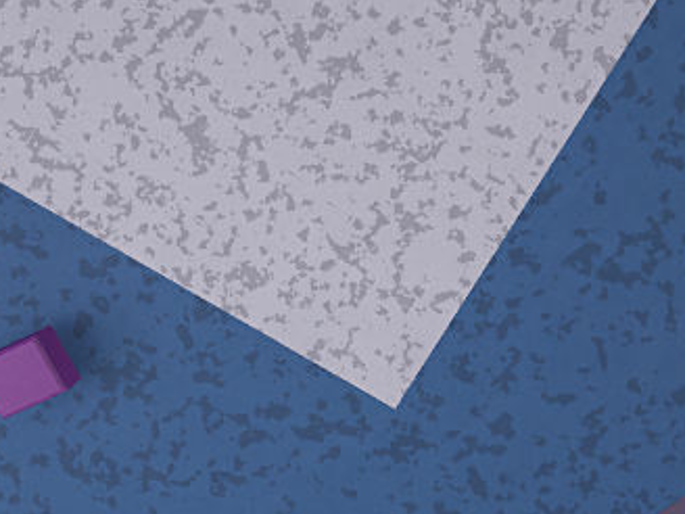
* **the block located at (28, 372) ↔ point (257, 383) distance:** 9.9 centimetres
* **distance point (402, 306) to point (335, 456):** 7.8 centimetres
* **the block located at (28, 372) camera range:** 38.4 centimetres
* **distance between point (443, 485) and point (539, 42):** 19.9 centimetres
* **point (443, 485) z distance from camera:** 39.3 centimetres
